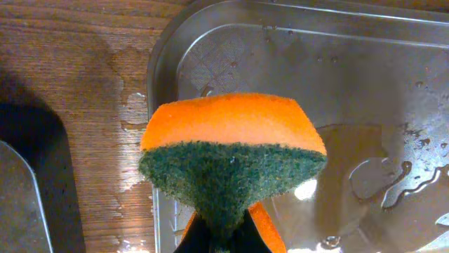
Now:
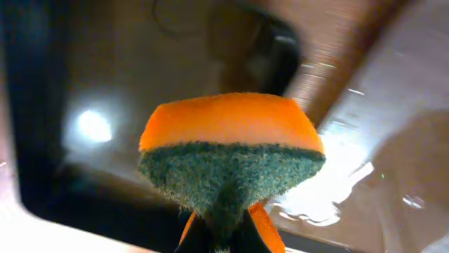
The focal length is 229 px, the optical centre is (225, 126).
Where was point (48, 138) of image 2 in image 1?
out of view
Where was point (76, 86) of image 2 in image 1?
out of view
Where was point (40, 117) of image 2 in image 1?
out of view
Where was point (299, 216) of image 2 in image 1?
out of view
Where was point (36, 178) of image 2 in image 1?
out of view
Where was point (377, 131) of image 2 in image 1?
hidden
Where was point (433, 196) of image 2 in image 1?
[349, 227]
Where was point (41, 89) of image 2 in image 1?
out of view
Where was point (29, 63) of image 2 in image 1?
out of view
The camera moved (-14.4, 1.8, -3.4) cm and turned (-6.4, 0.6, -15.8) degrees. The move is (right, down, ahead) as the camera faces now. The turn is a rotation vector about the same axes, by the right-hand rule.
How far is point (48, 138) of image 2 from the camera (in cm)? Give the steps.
Same point in image 1: out of view, so can't triangulate
Estimated depth ≈ 22.2 cm
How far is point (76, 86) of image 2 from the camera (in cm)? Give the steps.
Same point in image 1: out of view, so can't triangulate
Estimated depth ≈ 20.0 cm
